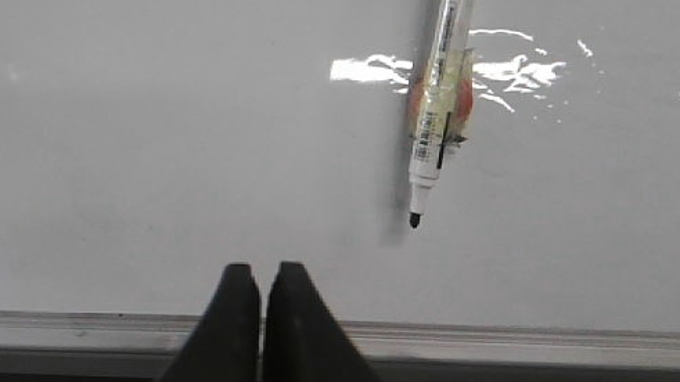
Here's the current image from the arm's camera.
[INFO] gripper tip distance to the marker: 9 inches
